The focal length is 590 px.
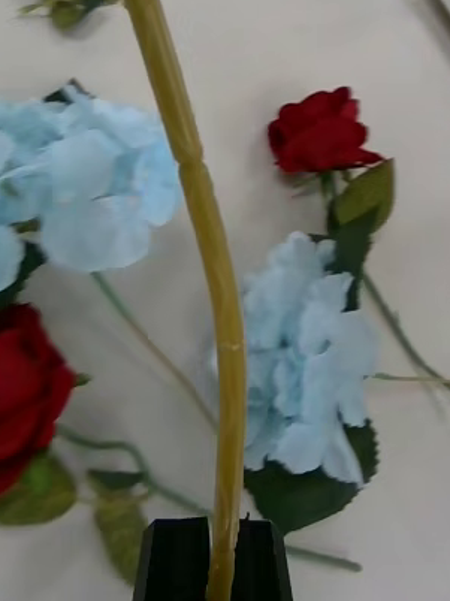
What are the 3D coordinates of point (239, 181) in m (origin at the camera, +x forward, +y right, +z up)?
(0.460, 0.012, 0.095)

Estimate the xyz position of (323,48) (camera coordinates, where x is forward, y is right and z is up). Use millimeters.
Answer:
(553, 97, 247)

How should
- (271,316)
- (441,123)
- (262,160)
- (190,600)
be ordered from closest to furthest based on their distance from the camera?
(190,600)
(271,316)
(262,160)
(441,123)

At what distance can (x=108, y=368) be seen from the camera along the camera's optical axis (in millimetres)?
371

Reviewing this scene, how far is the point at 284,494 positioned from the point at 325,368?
0.100m

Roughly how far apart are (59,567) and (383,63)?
0.540 metres

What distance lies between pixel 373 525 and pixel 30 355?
28.9 cm

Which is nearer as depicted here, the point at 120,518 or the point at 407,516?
the point at 120,518

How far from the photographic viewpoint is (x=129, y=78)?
0.429m

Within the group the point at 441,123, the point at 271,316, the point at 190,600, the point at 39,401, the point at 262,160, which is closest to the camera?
the point at 190,600

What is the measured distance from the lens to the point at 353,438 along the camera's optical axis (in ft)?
1.167

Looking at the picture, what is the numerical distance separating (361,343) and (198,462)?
0.132 metres

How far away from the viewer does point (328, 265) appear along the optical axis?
0.406m

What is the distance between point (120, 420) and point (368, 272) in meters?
0.254

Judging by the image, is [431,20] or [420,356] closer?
[420,356]

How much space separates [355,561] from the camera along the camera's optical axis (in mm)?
431

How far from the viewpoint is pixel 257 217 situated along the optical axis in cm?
46.1

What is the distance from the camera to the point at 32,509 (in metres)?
0.329

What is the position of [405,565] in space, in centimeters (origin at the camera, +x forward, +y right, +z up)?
(45.3, 13.4, -19.5)

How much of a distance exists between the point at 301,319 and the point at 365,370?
4.6 centimetres

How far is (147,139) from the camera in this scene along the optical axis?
0.304 meters

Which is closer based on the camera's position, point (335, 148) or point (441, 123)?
point (335, 148)

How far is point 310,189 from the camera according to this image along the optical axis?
19.55 inches
